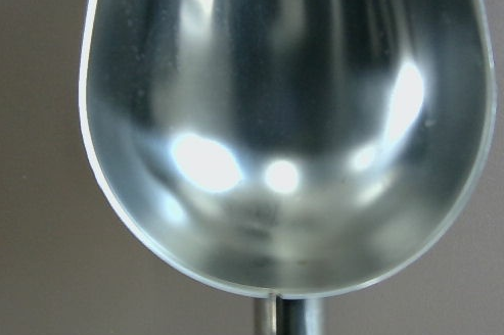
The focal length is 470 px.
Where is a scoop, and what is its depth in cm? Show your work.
Location: (286, 86)
Opposite edges: (85, 144), (488, 144)
Apparent size = 488 − 85 = 403 px
True size ≈ 9.5 cm
Distance from the camera = focal length × true size / apparent size = 470 × 9.5 / 403 = 11.1 cm
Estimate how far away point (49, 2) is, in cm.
19.1
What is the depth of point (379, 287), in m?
0.204
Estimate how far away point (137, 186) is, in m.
0.101
